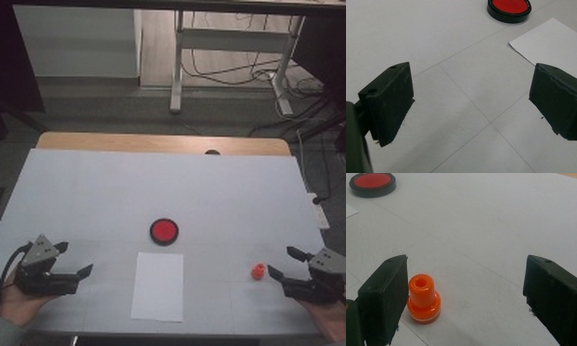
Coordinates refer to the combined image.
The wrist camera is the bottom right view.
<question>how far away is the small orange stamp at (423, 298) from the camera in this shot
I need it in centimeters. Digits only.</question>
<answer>13.1</answer>
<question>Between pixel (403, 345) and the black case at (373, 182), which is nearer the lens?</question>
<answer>pixel (403, 345)</answer>
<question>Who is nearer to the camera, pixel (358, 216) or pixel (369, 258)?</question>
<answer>pixel (369, 258)</answer>
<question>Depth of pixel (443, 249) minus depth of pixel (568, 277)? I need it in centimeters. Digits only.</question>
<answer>13.2</answer>
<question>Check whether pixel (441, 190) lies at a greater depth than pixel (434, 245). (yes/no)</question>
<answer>yes</answer>
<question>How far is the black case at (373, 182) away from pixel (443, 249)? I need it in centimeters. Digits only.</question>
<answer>17.3</answer>
